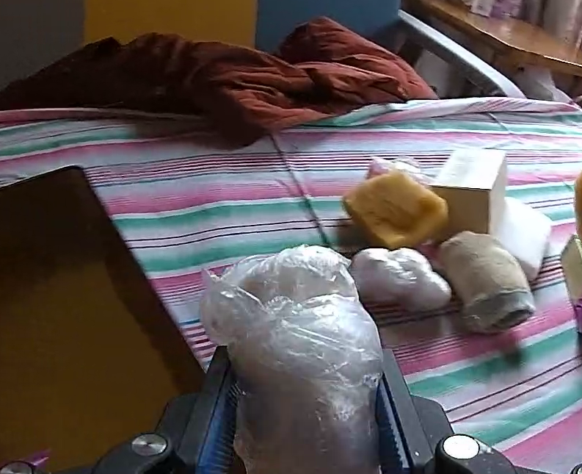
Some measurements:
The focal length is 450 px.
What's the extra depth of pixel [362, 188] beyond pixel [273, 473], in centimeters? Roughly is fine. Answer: 26cm
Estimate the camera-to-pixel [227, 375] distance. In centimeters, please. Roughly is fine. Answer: 10cm
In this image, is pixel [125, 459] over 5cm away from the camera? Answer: yep
